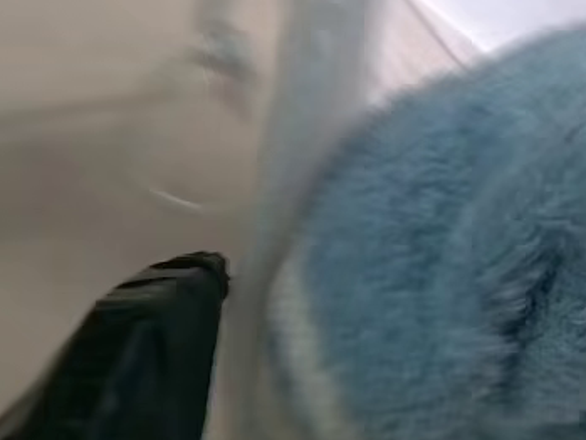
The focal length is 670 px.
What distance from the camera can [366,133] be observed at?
92 millimetres

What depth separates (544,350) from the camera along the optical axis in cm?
8.3

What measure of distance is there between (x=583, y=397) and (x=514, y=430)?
11 mm

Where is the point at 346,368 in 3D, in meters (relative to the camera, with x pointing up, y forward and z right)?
(-0.019, 0.085, 0.007)

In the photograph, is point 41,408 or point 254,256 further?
point 254,256

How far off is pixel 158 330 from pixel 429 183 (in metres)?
0.038

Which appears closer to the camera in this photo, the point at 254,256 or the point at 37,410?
the point at 37,410

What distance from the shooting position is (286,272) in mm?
92

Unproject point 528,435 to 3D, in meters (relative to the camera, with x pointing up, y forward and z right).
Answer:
(-0.031, 0.092, 0.034)

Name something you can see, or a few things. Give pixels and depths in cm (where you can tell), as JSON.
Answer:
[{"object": "thin white cord", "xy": [220, 66]}, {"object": "small light-blue fluffy terry towel", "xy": [549, 220], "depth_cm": 7.9}]

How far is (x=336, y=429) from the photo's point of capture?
0.288 ft

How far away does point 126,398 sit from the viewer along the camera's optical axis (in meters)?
0.066

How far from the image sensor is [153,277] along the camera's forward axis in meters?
0.085

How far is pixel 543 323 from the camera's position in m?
0.083

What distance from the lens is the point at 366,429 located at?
8.5cm
